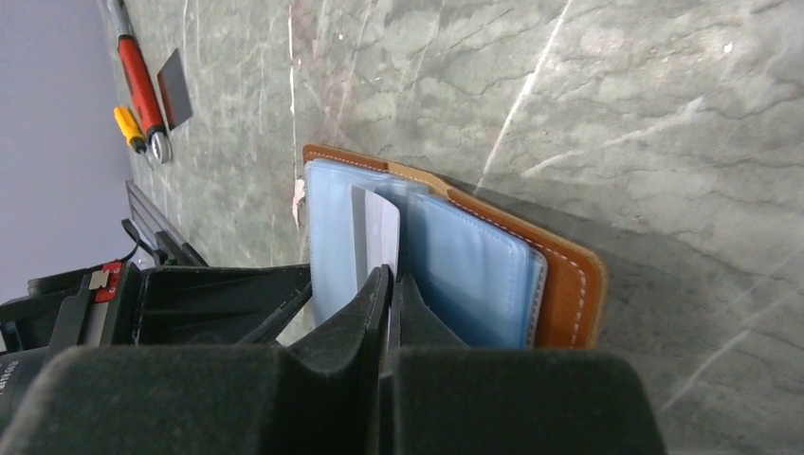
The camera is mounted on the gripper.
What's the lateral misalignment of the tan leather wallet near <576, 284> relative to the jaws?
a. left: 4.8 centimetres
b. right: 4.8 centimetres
b
